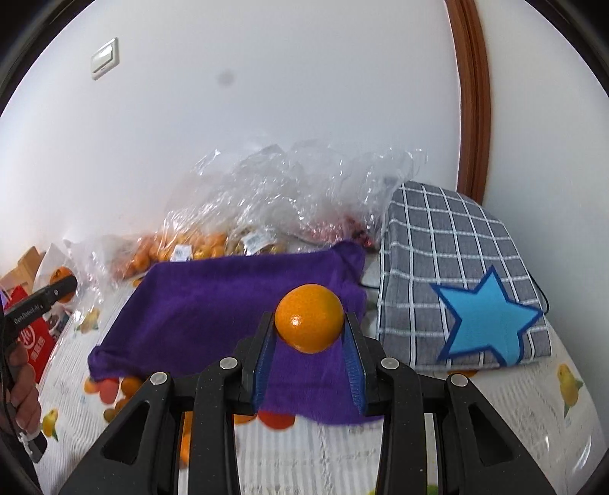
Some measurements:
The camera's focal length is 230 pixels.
the purple towel at pixel [212, 296] depth estimate: 33.1 cm
the surface at [363, 167]–the surface at [394, 296] distance: 17.8 cm
deeper of the surface at [243, 431] and the blue star at pixel [463, 296]: the blue star at pixel [463, 296]
larger camera distance the surface at [395, 321] or the surface at [154, 215]: the surface at [154, 215]
farther one between the surface at [363, 167] and the surface at [168, 391]: the surface at [363, 167]
the surface at [394, 296] camera distance: 27.0 cm
the surface at [343, 85] depth: 36.0 cm
